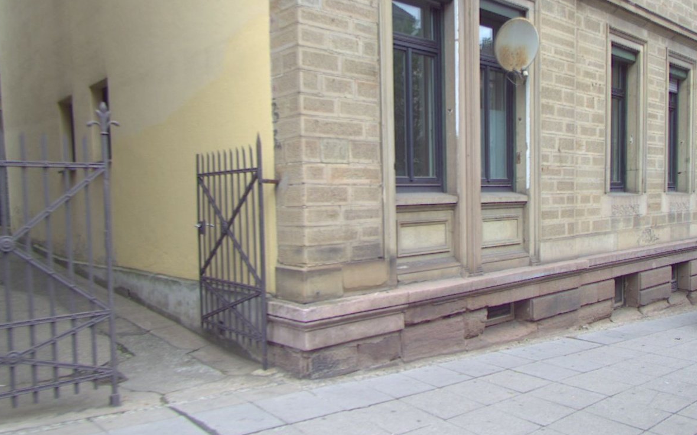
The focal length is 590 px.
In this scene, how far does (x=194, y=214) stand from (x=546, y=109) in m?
4.40

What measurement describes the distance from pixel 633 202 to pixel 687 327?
6.40ft

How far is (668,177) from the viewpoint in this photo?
11.1 metres

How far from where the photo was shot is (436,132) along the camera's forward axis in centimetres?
636

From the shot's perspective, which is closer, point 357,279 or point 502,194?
point 357,279

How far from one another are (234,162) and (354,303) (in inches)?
72.0

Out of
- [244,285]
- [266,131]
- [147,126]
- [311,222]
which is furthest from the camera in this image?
[147,126]

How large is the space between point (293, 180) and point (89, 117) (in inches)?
216

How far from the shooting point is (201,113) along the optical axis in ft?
20.6

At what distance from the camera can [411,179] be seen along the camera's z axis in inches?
239

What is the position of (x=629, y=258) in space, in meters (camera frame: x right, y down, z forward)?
(4.21, 0.59, 8.67)

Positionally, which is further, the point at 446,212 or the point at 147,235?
the point at 147,235

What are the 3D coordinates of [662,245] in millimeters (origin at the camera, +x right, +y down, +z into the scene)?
(5098, 440, 9387)

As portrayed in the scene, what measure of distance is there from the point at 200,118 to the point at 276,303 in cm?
232

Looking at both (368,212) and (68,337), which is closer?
(368,212)

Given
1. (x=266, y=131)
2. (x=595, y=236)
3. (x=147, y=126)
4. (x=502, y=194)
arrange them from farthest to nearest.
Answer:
(x=595, y=236) → (x=147, y=126) → (x=502, y=194) → (x=266, y=131)

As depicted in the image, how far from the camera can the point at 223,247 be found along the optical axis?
19.8 ft

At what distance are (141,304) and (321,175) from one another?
394 cm

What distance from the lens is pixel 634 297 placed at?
9.29 meters

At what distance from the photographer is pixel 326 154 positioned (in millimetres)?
5036

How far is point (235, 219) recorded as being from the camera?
580 cm

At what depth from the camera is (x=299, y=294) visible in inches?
196

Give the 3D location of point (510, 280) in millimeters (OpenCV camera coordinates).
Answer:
(1834, 689, 6582)
